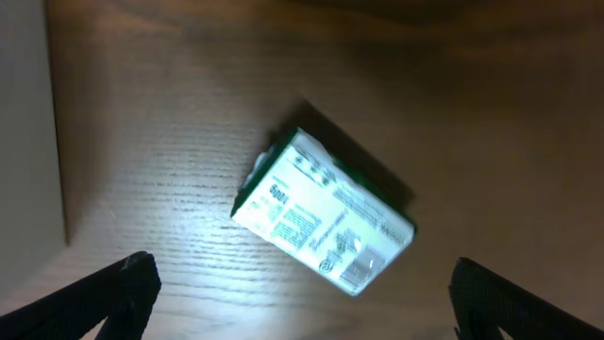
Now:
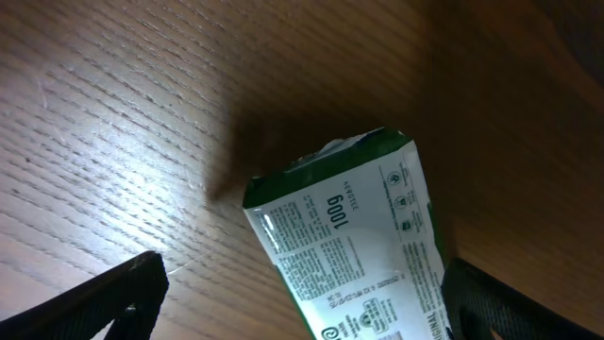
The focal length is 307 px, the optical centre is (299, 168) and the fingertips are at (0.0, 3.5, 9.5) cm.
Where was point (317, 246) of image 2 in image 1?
[281, 219]
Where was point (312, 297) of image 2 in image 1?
[298, 250]
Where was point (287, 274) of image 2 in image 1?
[276, 243]
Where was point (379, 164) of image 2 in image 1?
[285, 157]
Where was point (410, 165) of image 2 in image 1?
[304, 147]
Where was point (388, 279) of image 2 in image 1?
[338, 218]
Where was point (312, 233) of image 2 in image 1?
[273, 213]
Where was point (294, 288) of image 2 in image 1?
[285, 249]
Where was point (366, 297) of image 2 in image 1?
[332, 235]
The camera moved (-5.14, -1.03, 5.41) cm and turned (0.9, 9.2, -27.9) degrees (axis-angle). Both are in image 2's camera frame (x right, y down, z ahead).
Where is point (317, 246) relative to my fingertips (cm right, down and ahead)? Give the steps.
Same point in image 1: (281, 219)
Lens distortion: small
With the camera's turn undone = (281, 219) rotated by (-0.9, -9.2, 27.9) degrees = (209, 198)
Shift in x = 209 − 317 = -108 px
Pixels from centre = 209 − 299 = -90 px
Depth = (focal length × move right − pixels from centre × move ahead) / shift = (307 × (-5.14) − (-90) × 5.41) / (-108) = (-1577.98 − (-486.9)) / (-108) = -1091.08 / (-108) = 10.1 cm
Right of the camera = (x − centre x) × depth / focal length = (317 − 299) × 10.1 / 307 = 0.6 cm
Down from the camera = (y − centre y) × depth / focal length = (246 − 168) × 10.1 / 307 = 2.6 cm
Offset = (right, down, depth) − fingertips = (0.6, 2.6, 10.1) − (0.0, 3.5, 9.5) = (0.6, -0.9, 0.6) cm
Between the fingers? maybe
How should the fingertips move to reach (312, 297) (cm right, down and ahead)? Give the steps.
Same point in image 1: (298, 250)
Lens distortion: small
With the camera's turn undone = (298, 250) rotated by (-0.9, -9.2, 27.9) degrees = (209, 235)
Shift in x = 209 − 312 = -103 px
Pixels from centre = 209 − 299 = -90 px
Depth = (focal length × move right − pixels from centre × move ahead) / shift = (307 × (-5.14) − (-90) × 5.41) / (-103) = (-1577.98 − (-486.9)) / (-103) = -1091.08 / (-103) = 10.6 cm
Right of the camera = (x − centre x) × depth / focal length = (312 − 299) × 10.6 / 307 = 0.4 cm
Down from the camera = (y − centre y) × depth / focal length = (297 − 168) × 10.6 / 307 = 4.5 cm
Offset = (right, down, depth) − fingertips = (0.4, 4.5, 10.6) − (0.0, 3.5, 9.5) = (0.4, 1.0, 1.1) cm
Between the fingers? maybe
